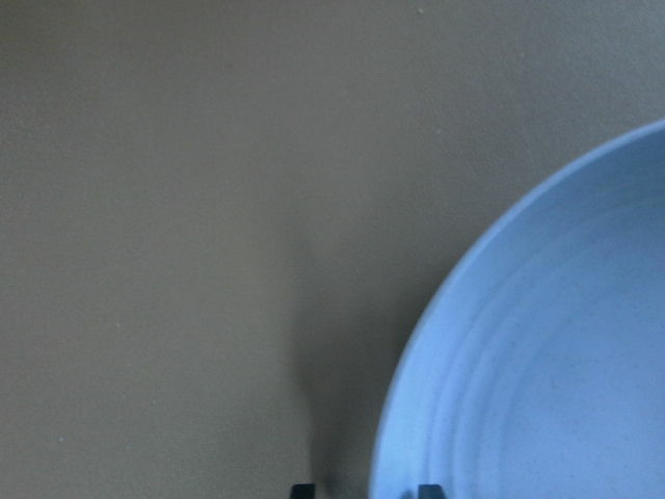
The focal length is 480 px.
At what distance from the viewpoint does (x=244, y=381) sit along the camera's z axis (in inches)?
6.37

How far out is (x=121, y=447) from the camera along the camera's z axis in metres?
0.16

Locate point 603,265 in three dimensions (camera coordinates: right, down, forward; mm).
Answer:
(86, 4, 154)

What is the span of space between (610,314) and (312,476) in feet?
0.37

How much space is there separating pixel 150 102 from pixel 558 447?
176mm

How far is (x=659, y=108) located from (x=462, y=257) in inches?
3.22

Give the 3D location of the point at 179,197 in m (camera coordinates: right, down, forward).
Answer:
(-0.051, -0.018, 0.160)

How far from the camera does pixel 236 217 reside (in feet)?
0.53

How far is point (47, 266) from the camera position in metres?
0.16

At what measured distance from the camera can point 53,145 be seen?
16.0 centimetres

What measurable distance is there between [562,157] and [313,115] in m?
0.08

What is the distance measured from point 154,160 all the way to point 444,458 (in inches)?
5.31

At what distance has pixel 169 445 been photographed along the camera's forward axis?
6.40 inches

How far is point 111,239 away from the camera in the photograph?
0.527ft

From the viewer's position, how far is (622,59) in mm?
159

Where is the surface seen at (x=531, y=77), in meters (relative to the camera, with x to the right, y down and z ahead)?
(0.065, -0.058, 0.159)

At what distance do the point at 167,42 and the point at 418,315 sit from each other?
0.402ft

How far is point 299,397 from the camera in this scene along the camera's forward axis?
16.2 cm
